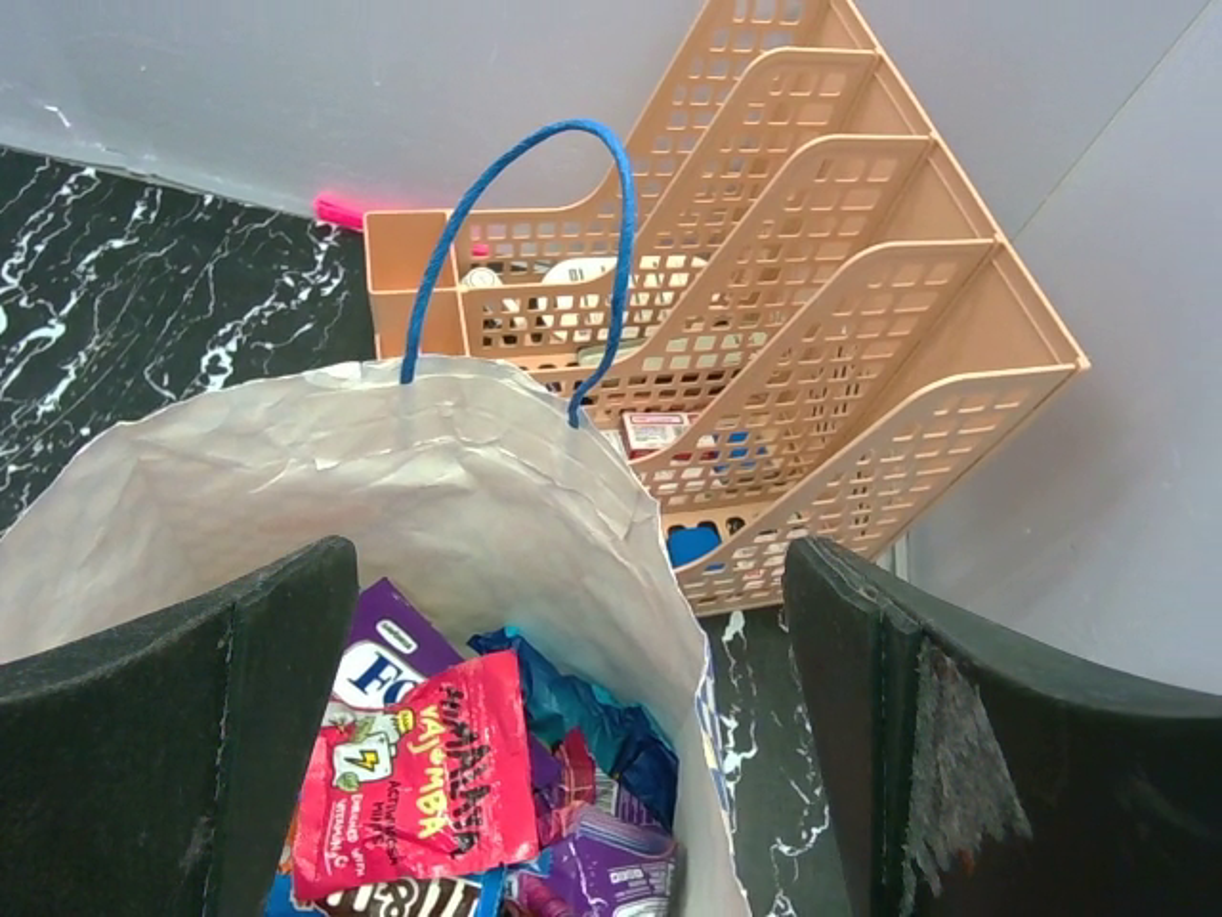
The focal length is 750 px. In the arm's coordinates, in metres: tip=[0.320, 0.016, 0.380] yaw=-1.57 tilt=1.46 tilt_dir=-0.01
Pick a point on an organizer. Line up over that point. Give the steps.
Organizer: at (854, 335)
Going straight down, the gripper lands at: (519, 760)
Error right in the image ≈ 0.171 m
Error up in the image ≈ 0.219 m
Image right, in the arm's axes = (cos(yaw), sin(yaw)) = (cos(-1.57), sin(-1.57)) = (0.001, -1.000)
Image up, in the arm's axes = (-sin(yaw), cos(yaw)) = (1.000, 0.001)
Move = error right × image right + error up × image up = 0.171 × (0.001, -1.000) + 0.219 × (1.000, 0.001) = (0.219, -0.171) m
New position = tip + move = (0.320, 0.016) + (0.219, -0.171) = (0.539, -0.155) m
Distance to move = √(0.219² + (-0.171)²) = 0.278 m
Lined up already (within 0.02 m)? 0.278 ≥ 0.02, so no
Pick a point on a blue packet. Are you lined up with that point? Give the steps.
Blue packet: at (631, 749)
Going straight down, the gripper lands at: (519, 760)
Error right in the image ≈ 0.060 m
Error up in the image ≈ 0.020 m
Image right, in the arm's axes = (cos(yaw), sin(yaw)) = (cos(-1.57), sin(-1.57)) = (0.001, -1.000)
Image up, in the arm's axes = (-sin(yaw), cos(yaw)) = (1.000, 0.001)
Move = error right × image right + error up × image up = 0.060 × (0.001, -1.000) + 0.020 × (1.000, 0.001) = (0.020, -0.060) m
New position = tip + move = (0.320, 0.016) + (0.020, -0.060) = (0.340, -0.044) m
Distance to move = √(0.020² + (-0.060)²) = 0.063 m
Lined up (within 0.02 m)? 0.063 ≥ 0.02, so no
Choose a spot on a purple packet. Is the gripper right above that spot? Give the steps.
Purple packet: at (396, 650)
Going straight down, the gripper lands at: (519, 760)
Error right in the image ≈ -0.062 m
Error up in the image ≈ 0.059 m
Image right, in the arm's axes = (cos(yaw), sin(yaw)) = (cos(-1.57), sin(-1.57)) = (0.001, -1.000)
Image up, in the arm's axes = (-sin(yaw), cos(yaw)) = (1.000, 0.001)
Move = error right × image right + error up × image up = -0.062 × (0.001, -1.000) + 0.059 × (1.000, 0.001) = (0.059, 0.062) m
New position = tip + move = (0.320, 0.016) + (0.059, 0.062) = (0.379, 0.078) m
Distance to move = √(0.059² + 0.062²) = 0.086 m
Lined up (within 0.02 m)? 0.086 ≥ 0.02, so no
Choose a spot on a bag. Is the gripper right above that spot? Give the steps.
Bag: at (478, 491)
Going straight down, the gripper lands at: (519, 760)
Error right in the image ≈ -0.027 m
Error up in the image ≈ 0.119 m
Image right, in the arm's axes = (cos(yaw), sin(yaw)) = (cos(-1.57), sin(-1.57)) = (0.001, -1.000)
Image up, in the arm's axes = (-sin(yaw), cos(yaw)) = (1.000, 0.001)
Move = error right × image right + error up × image up = -0.027 × (0.001, -1.000) + 0.119 × (1.000, 0.001) = (0.119, 0.027) m
New position = tip + move = (0.320, 0.016) + (0.119, 0.027) = (0.439, 0.043) m
Distance to move = √(0.119² + 0.027²) = 0.122 m
Lined up (within 0.02 m)? 0.122 ≥ 0.02, so no
